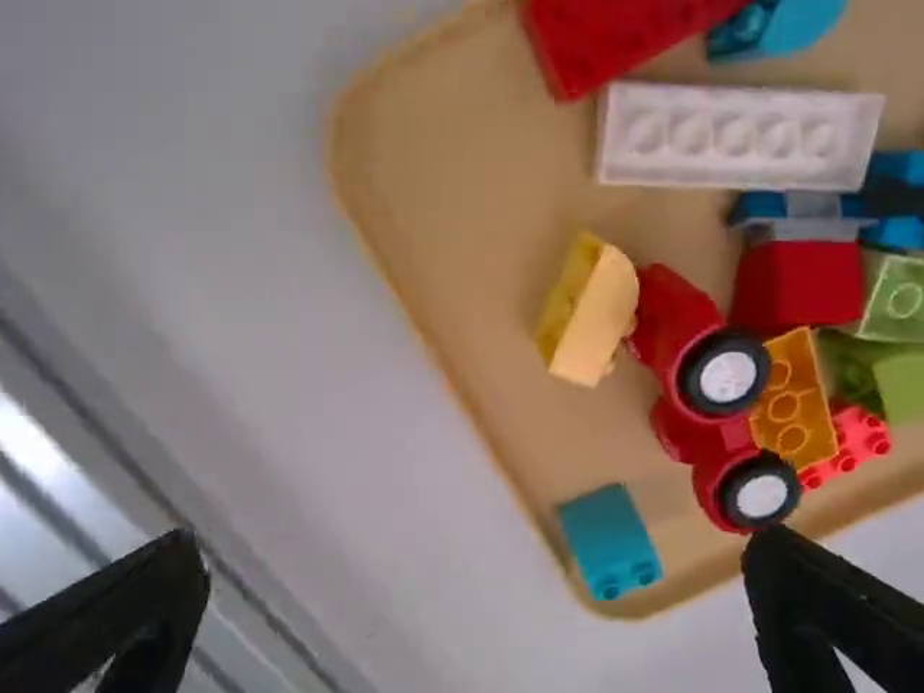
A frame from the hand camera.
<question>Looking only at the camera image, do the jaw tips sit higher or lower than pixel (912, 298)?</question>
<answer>Lower.</answer>
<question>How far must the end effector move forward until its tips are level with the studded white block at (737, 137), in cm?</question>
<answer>14.1cm.</answer>
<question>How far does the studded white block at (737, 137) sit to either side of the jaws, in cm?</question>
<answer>Right by 9.3cm.</answer>
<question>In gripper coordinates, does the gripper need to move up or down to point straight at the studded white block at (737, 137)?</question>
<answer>Up.</answer>
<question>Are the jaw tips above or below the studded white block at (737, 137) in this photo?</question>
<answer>Below.</answer>
